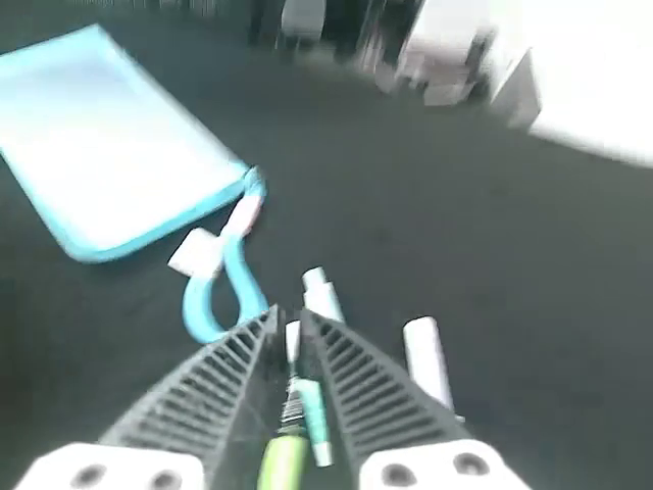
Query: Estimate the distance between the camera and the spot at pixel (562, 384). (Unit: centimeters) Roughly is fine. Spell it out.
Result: thirty-one centimetres
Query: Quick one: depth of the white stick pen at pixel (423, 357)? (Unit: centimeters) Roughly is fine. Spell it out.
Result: thirty-one centimetres
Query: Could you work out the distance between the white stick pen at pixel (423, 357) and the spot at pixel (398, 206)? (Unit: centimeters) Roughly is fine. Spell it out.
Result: twelve centimetres
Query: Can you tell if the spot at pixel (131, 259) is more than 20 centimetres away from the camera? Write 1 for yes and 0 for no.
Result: 1
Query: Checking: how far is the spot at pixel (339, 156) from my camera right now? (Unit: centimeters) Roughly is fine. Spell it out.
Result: thirty-nine centimetres
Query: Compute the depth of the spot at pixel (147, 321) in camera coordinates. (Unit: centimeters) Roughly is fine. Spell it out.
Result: twenty-nine centimetres
